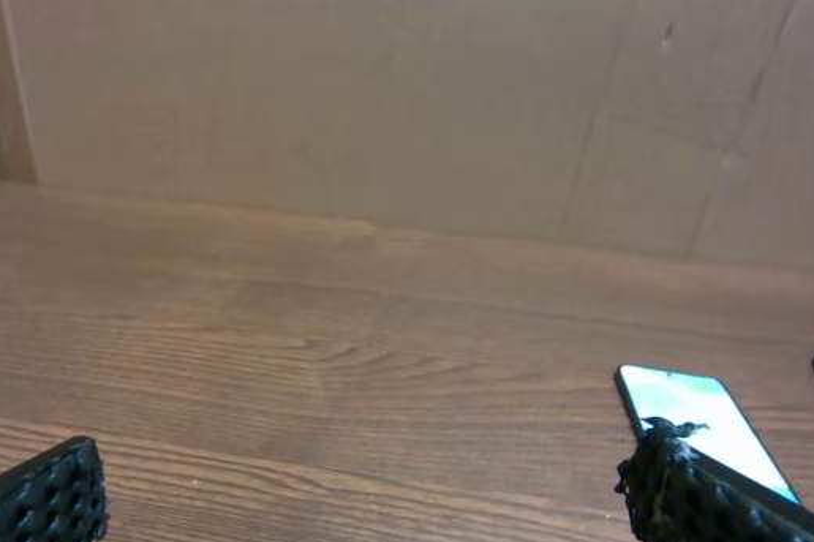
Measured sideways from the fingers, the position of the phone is 233 millimetres right.
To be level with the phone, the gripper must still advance 220 millimetres.
